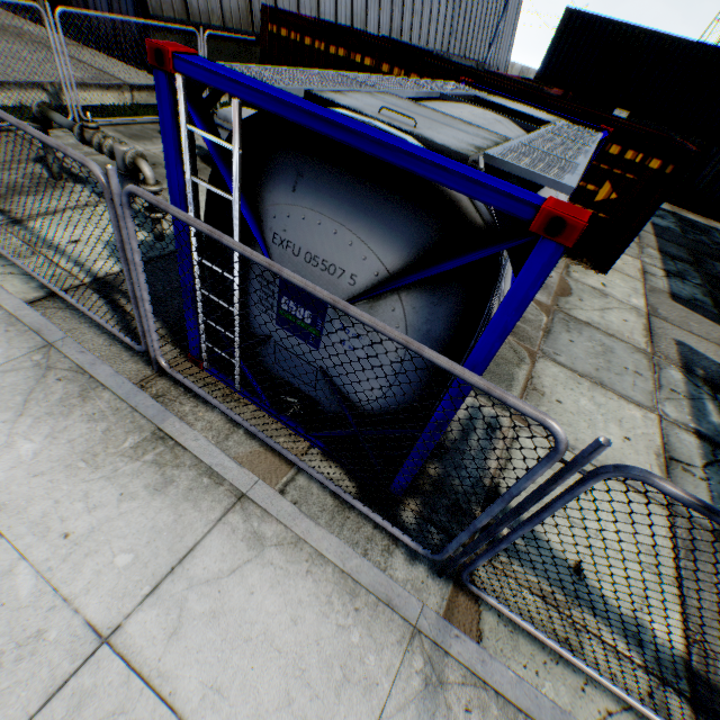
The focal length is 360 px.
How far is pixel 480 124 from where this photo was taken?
142 inches

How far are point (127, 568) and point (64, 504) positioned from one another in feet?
2.68

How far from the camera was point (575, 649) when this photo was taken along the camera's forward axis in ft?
10.3

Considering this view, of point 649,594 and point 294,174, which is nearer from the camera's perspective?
point 294,174

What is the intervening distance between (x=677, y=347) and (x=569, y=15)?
20.0m

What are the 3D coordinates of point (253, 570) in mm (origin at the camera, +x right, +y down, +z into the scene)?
(-887, 1760, 3004)

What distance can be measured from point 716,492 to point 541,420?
507cm

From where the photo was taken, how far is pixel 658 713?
2.94 m

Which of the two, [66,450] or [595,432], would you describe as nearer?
[66,450]

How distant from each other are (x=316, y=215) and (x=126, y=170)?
4.81 metres

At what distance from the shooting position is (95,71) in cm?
1069

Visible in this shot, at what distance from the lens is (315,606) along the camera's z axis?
2924 mm

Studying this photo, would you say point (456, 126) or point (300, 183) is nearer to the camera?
point (300, 183)

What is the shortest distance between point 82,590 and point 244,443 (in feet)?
5.35

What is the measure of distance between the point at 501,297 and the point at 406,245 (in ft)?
2.62

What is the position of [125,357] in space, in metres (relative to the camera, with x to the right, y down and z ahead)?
(-2.76, -0.03, 4.24)

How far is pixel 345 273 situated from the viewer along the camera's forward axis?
8.50ft

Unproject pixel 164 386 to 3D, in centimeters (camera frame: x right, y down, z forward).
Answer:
(-221, 30, 408)

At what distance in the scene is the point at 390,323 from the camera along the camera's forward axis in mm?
2658

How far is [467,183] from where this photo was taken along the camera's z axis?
6.09 feet

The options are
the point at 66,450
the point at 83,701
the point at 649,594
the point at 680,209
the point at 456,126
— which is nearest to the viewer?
the point at 83,701

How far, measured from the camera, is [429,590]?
3205mm

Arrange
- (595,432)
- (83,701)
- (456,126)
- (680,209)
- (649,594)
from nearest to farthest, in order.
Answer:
(83,701) < (456,126) < (649,594) < (595,432) < (680,209)
